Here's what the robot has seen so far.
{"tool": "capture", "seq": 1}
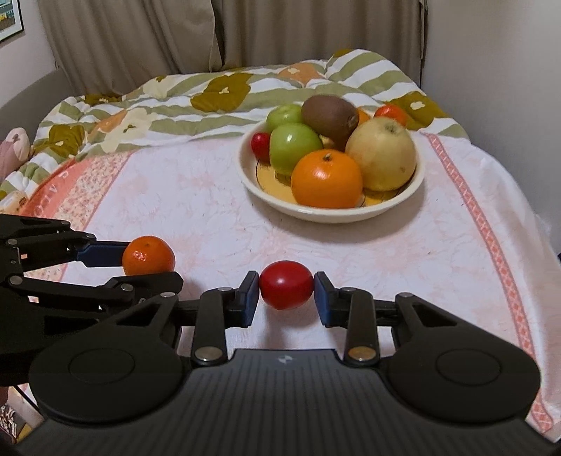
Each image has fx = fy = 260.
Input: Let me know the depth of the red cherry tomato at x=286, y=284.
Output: 13.3 centimeters.
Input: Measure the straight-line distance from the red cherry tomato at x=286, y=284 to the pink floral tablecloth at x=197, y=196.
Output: 18.1 centimeters.
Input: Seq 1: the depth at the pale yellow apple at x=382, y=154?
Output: 21.0 centimeters.
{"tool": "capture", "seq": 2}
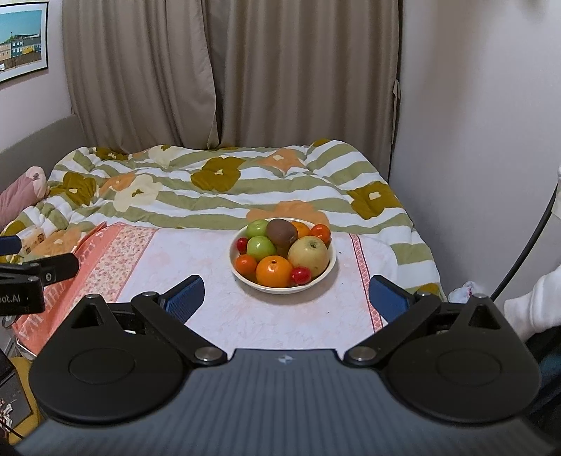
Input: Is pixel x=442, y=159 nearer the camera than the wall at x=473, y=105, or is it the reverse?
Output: The wall at x=473, y=105.
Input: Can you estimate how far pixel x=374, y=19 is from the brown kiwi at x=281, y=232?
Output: 136.0 centimeters.
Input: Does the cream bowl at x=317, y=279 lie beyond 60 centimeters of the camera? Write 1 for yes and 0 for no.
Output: 0
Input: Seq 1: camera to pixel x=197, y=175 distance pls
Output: 30.1 centimeters.
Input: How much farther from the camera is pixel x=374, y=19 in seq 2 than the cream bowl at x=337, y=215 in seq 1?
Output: 87.1 centimeters.
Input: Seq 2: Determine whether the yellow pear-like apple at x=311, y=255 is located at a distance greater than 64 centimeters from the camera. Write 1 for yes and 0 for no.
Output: 0
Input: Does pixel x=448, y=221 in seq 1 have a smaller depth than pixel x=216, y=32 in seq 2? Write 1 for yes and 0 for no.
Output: 1
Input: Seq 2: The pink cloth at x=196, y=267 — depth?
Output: 47.9 centimeters.
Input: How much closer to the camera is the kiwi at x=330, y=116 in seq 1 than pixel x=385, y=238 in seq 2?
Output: 52.9 centimeters.
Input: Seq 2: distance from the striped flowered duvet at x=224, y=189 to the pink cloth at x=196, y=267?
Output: 64.3 centimeters.
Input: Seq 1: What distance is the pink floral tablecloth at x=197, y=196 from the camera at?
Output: 27.5 centimeters.
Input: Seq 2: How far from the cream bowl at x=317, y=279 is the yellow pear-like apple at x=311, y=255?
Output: 4.0 centimeters.
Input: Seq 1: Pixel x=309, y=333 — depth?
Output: 16.9 centimeters.
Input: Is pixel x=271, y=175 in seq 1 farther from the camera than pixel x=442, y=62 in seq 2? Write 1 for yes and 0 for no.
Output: 0
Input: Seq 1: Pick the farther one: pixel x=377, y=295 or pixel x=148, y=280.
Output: Pixel x=377, y=295.
